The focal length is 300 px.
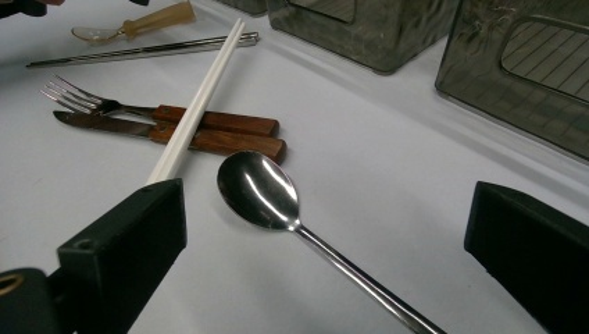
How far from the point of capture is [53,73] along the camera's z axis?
301 mm

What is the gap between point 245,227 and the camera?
15.8cm

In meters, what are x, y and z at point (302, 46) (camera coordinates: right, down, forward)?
(0.007, -0.109, 0.274)

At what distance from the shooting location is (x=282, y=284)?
137 millimetres

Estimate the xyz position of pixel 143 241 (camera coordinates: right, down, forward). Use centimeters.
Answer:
(-3.5, 1.7, 6.9)

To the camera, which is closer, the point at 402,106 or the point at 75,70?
the point at 402,106

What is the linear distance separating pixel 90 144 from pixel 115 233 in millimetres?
196

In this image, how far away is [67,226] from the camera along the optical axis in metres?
0.173

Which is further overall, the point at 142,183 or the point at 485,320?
the point at 142,183

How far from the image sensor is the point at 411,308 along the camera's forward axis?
4.89 inches

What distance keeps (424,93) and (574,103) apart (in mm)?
81

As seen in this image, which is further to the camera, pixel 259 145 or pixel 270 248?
pixel 259 145

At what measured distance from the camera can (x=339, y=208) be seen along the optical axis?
0.160m

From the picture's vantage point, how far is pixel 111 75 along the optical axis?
0.283 metres

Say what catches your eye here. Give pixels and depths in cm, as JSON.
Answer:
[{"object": "metal spoon", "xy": [257, 188], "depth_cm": 15.9}, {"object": "tan handle", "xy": [131, 27], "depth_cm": 32.8}, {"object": "wooden-handled fork", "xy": [77, 98], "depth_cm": 25.8}]

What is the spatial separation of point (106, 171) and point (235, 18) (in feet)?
0.729

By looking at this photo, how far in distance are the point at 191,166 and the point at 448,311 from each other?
0.517 ft

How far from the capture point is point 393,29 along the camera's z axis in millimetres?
206
